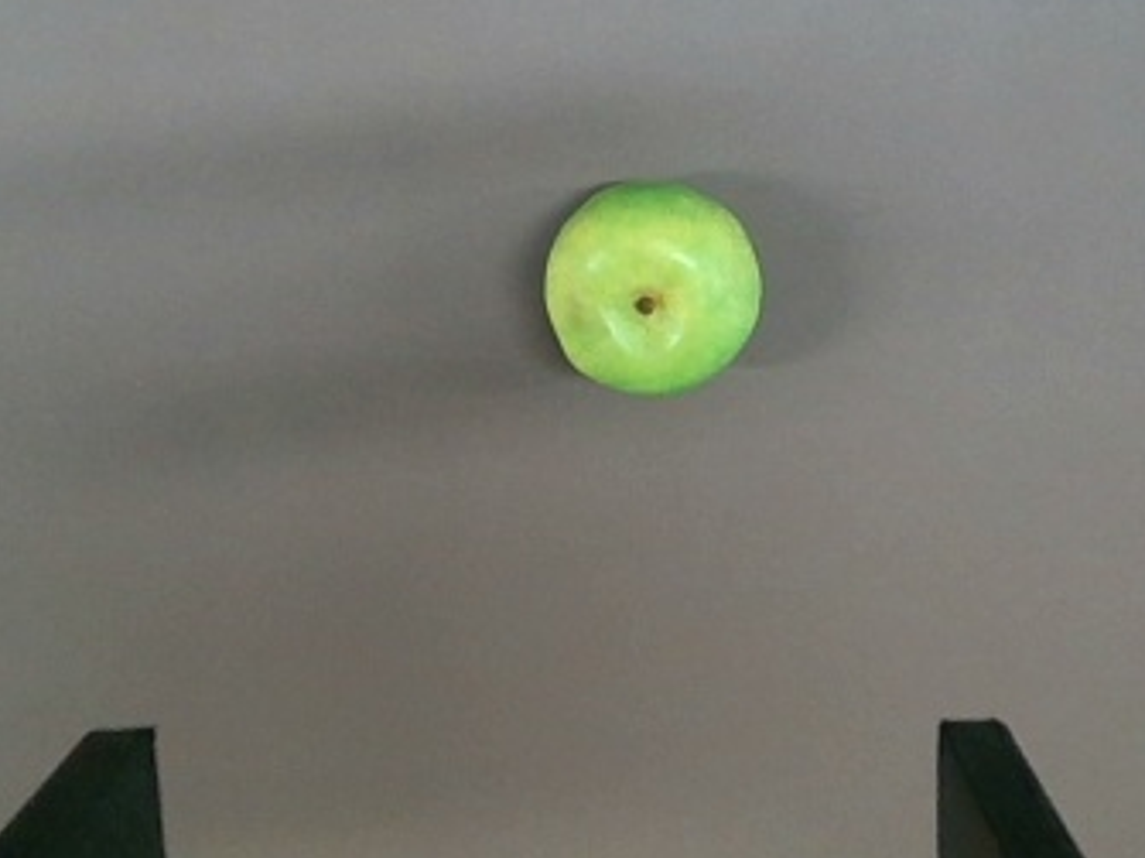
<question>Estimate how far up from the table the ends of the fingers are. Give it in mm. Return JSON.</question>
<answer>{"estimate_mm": 389}</answer>
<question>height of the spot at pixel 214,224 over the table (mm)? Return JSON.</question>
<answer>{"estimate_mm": 0}</answer>
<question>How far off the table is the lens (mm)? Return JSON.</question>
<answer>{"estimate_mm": 535}</answer>
